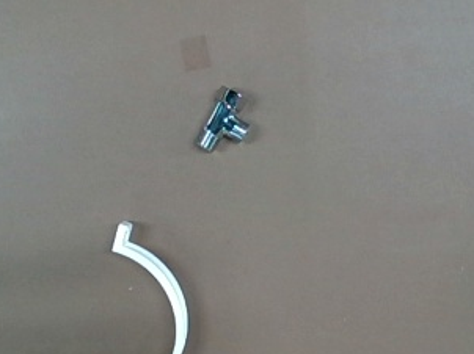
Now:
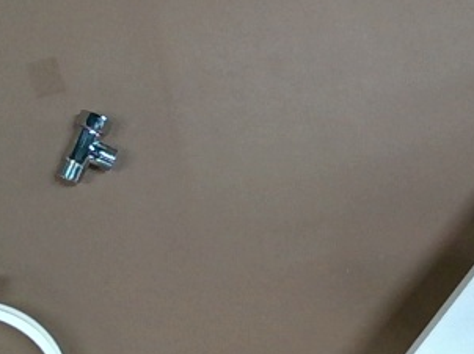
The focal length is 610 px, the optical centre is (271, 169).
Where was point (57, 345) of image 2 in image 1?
[180, 290]
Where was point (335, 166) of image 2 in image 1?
[464, 162]
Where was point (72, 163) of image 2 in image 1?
[208, 133]
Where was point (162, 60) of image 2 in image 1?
[301, 43]
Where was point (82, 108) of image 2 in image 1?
[222, 84]
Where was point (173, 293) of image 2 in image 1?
[286, 262]
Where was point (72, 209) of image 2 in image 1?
[206, 173]
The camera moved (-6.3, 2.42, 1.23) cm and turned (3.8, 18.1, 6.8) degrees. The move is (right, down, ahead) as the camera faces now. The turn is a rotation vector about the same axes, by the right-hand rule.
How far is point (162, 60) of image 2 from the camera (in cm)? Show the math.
Match in image 1: (301, 43)
Lens distortion: small
Without the rotation = (301, 43) rotated by (-3.8, -18.1, -6.8) degrees = (92, 90)
Disparity in x = 92 − 162 = -70 px
Pixels from centre = 92 − 271 = -179 px
Depth = (focal length × move right − pixels from centre × move ahead) / disparity = (610 × (-6.3) − (-179) × 1.23) / (-70) = (-3843 − (-220.17)) / (-70) = -3622.83 / (-70) = 51.8 cm
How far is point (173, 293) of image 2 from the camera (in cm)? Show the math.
Match in image 1: (286, 262)
Lens distortion: small
Without the rotation = (286, 262) rotated by (-3.8, -18.1, -6.8) degrees = (102, 318)
Disparity in x = 102 − 173 = -71 px
Pixels from centre = 102 − 271 = -169 px
Depth = (focal length × move right − pixels from centre × move ahead) / disparity = (610 × (-6.3) − (-169) × 1.23) / (-71) = (-3843 − (-207.87)) / (-71) = -3635.13 / (-71) = 51.2 cm
